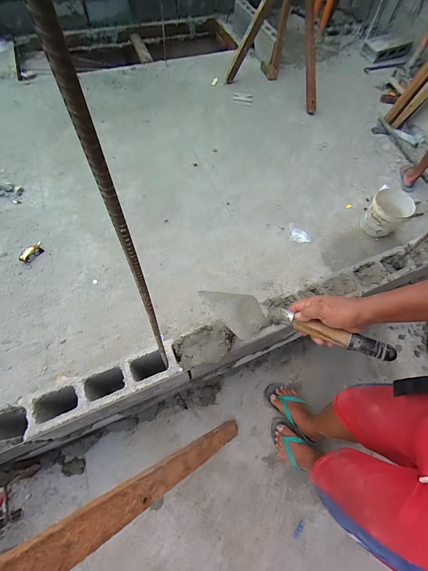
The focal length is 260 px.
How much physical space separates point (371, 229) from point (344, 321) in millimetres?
1281

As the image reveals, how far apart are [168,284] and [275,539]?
1031mm

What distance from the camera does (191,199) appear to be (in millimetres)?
1526

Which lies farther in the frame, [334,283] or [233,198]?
[233,198]

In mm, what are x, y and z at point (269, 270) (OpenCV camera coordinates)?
(292, -77, 1363)

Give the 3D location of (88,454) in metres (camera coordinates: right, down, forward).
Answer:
(-0.457, 0.616, 0.955)

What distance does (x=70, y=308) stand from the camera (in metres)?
1.22

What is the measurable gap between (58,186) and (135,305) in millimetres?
1021

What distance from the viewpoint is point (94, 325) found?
1203 mm

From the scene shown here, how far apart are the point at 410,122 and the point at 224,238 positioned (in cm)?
151.6

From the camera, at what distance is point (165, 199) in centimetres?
148.2

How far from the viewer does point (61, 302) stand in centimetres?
122.5

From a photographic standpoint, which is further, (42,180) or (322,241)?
(42,180)

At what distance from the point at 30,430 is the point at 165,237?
101.0 cm

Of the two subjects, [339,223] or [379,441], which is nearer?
[379,441]

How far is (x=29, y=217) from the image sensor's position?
1517 mm

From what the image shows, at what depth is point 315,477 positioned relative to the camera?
0.58 m

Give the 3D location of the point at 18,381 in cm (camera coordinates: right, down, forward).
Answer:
(-79.2, 38.7, 105.5)

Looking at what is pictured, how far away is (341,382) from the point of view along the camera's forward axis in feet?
3.67

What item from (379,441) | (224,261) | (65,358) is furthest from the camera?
(224,261)

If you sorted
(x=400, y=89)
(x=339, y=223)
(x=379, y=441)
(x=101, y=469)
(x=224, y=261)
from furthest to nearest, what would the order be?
(x=400, y=89), (x=339, y=223), (x=224, y=261), (x=101, y=469), (x=379, y=441)

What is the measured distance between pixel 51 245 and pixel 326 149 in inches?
72.60

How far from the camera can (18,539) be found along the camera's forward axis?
82.9cm
